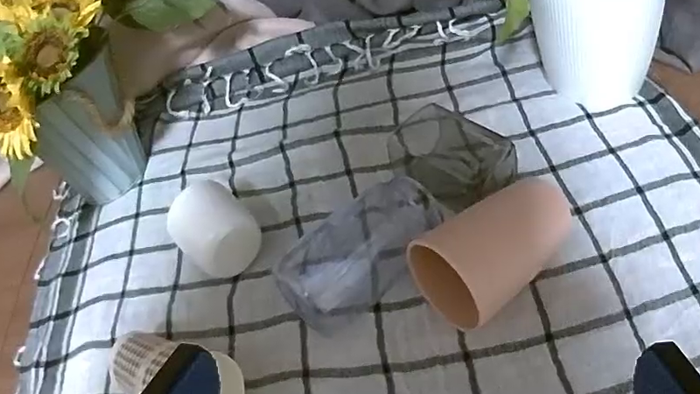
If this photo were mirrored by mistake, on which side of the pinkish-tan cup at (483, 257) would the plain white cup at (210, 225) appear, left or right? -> right
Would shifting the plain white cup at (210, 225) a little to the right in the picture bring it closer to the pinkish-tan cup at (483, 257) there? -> yes
